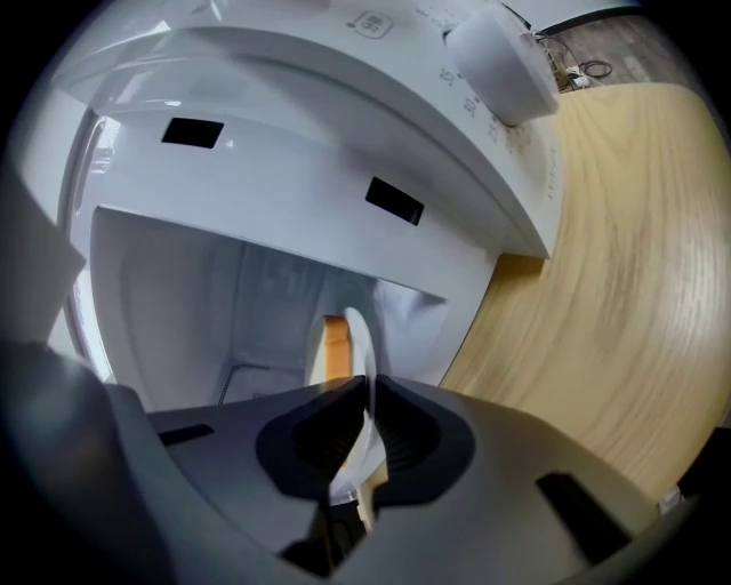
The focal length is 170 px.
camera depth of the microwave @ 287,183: 48 mm
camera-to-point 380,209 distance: 62 mm
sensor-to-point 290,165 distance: 46 mm
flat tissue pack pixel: Not found
